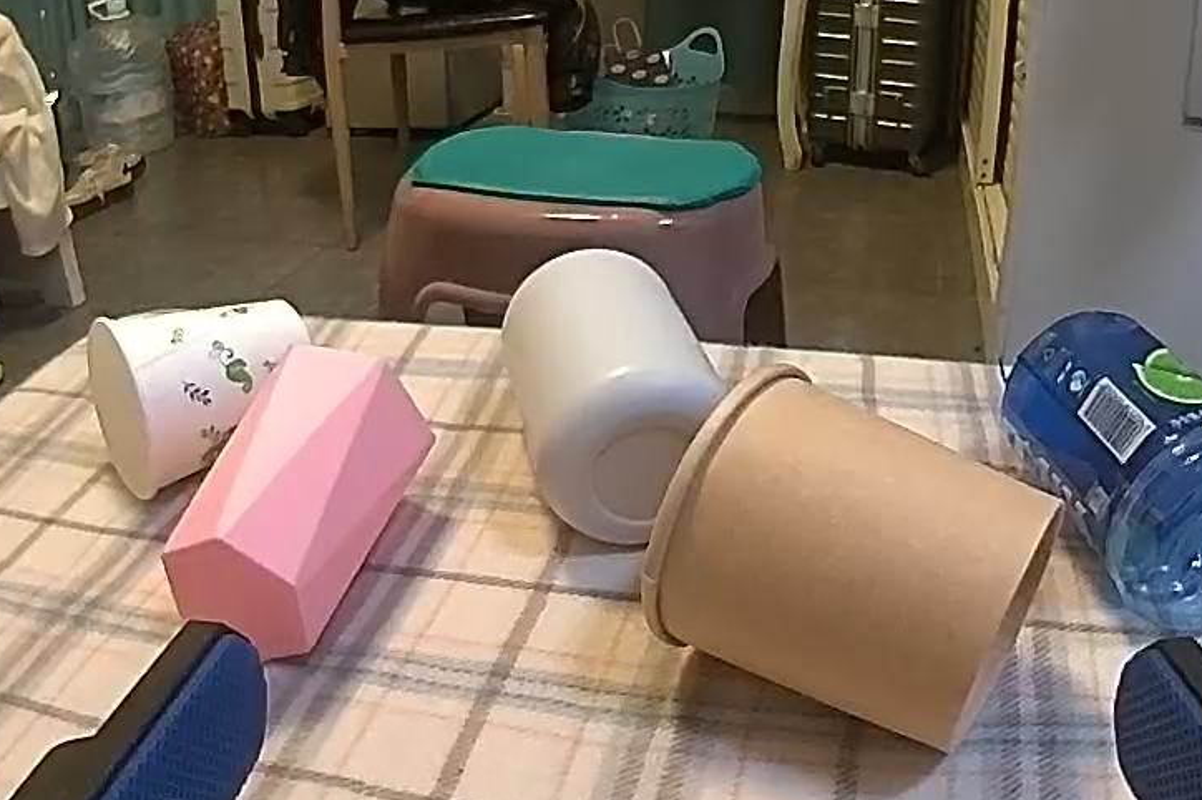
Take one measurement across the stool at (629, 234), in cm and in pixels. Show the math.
Real size ~ 32.8 cm
Edges: (388, 217), (771, 245)
Apparent size = sqrt((771 - 388)**2 + (245 - 217)**2) = 384 px
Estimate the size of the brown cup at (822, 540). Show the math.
Real size ~ 9.1 cm
Edges: (672, 480), (1021, 620)
Apparent size = sqrt((1021 - 672)**2 + (620 - 480)**2) = 376 px
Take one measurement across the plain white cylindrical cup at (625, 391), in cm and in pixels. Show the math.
Real size ~ 6.6 cm
Edges: (521, 421), (711, 368)
Apparent size = sqrt((711 - 521)**2 + (421 - 368)**2) = 197 px
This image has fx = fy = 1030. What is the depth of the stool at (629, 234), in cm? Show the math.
Distance from the camera = focal length * real size / apparent size = 1030 * 32.8 / 384 = 88.0 cm
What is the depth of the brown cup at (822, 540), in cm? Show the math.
Distance from the camera = focal length * real size / apparent size = 1030 * 9.1 / 376 = 24.9 cm
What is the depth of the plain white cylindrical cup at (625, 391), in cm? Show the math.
Distance from the camera = focal length * real size / apparent size = 1030 * 6.6 / 197 = 34.5 cm
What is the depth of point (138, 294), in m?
1.769
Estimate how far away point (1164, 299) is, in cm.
123.6
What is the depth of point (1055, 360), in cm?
34.5
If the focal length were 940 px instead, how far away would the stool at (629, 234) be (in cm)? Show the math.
Distance from the camera = focal length * real size / apparent size = 940 * 32.8 / 384 = 80.3 cm
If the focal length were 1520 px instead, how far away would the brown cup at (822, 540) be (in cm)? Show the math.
Distance from the camera = focal length * real size / apparent size = 1520 * 9.1 / 376 = 36.8 cm
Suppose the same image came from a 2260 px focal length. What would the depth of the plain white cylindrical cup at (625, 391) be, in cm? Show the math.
Distance from the camera = focal length * real size / apparent size = 2260 * 6.6 / 197 = 75.7 cm
